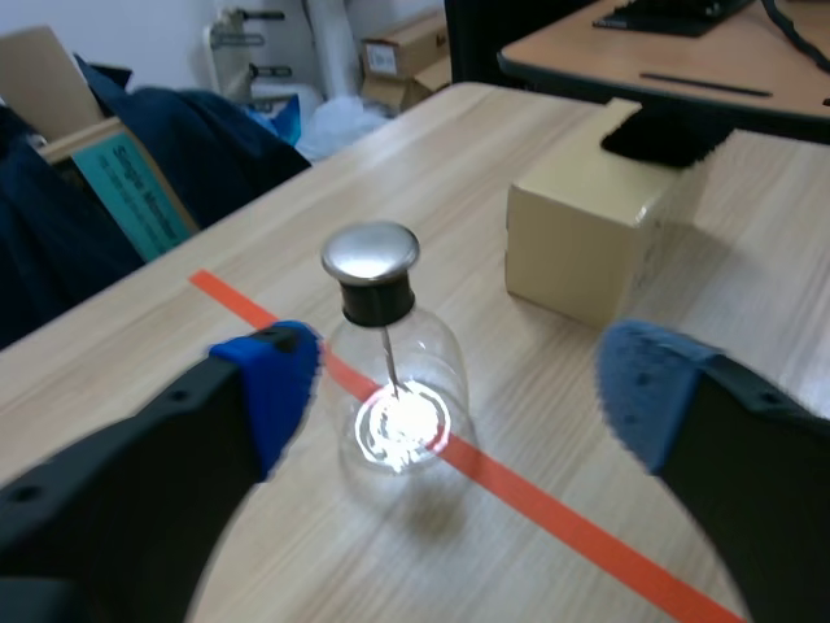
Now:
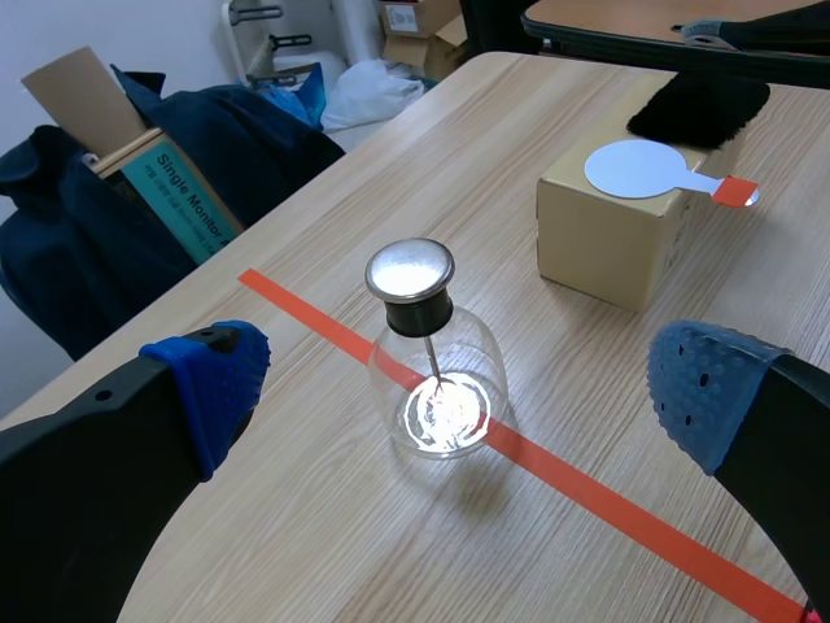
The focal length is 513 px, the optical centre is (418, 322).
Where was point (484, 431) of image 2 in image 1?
[441, 446]
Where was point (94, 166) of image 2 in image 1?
[41, 150]
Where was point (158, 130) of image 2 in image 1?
[117, 120]
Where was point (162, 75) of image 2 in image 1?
[129, 72]
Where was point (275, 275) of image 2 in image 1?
[229, 278]
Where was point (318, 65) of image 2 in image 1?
[296, 96]
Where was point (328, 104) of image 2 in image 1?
[303, 134]
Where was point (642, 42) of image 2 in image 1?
[612, 85]
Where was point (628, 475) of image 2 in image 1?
[593, 497]
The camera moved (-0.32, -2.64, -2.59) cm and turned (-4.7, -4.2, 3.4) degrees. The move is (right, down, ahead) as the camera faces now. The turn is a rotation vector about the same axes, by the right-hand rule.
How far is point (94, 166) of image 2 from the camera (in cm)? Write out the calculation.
In image 1: (41, 150)
Lens distortion: small
With the camera's turn undone = (41, 150) rotated by (4.7, 4.2, -3.4) degrees = (76, 133)
Disparity in y = 133 - 166 = -33 px
Pixels from centre = 133 - 322 = -189 px
Depth = (focal length × move down - pixels from centre × move ahead) / disparity = (513 × (-2.64) - (-189) × (-2.59)) / (-33) = (-1354.32 - 489.51) / (-33) = -1843.83 / (-33) = 55.9 cm
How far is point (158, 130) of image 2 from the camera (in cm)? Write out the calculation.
In image 1: (117, 120)
Lens distortion: small
With the camera's turn undone = (117, 120) rotated by (4.7, 4.2, -3.4) degrees = (144, 96)
Disparity in y = 96 - 130 = -34 px
Pixels from centre = 96 - 322 = -226 px
Depth = (focal length × move down - pixels from centre × move ahead) / disparity = (513 × (-2.64) - (-226) × (-2.59)) / (-34) = (-1354.32 - 585.34) / (-34) = -1939.66 / (-34) = 57.0 cm
